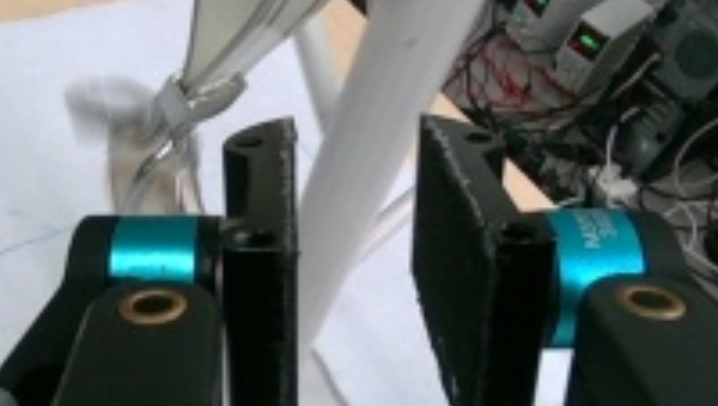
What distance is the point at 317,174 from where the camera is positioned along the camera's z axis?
19.6 centimetres

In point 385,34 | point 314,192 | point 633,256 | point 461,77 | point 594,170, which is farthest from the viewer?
point 461,77

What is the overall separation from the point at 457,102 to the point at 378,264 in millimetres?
1251

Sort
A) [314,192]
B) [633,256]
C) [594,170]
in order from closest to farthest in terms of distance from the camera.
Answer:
1. [633,256]
2. [314,192]
3. [594,170]

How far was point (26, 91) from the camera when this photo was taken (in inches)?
14.07

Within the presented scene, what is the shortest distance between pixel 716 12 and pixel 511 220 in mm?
1390

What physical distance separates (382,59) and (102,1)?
313 millimetres

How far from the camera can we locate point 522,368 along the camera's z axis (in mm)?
92

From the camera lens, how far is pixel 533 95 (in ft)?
5.28

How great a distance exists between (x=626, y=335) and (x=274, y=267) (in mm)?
37

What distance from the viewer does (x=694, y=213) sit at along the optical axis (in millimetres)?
1486

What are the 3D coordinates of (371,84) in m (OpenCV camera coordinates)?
(0.002, -0.026, 0.171)

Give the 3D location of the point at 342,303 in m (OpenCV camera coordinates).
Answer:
(-0.007, 0.042, 0.328)

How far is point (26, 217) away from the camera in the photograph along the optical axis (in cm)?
31.1

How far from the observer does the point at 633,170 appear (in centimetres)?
150.2

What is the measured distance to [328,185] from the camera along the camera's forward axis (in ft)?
0.64

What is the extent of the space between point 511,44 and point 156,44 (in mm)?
1390

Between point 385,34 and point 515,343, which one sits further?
point 385,34

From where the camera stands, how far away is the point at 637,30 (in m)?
1.57

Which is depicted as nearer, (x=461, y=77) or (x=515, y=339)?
(x=515, y=339)

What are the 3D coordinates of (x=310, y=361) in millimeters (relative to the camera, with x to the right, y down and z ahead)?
(-19, 60, 292)

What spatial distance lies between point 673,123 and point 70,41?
49.52 inches

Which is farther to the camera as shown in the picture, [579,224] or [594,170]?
[594,170]
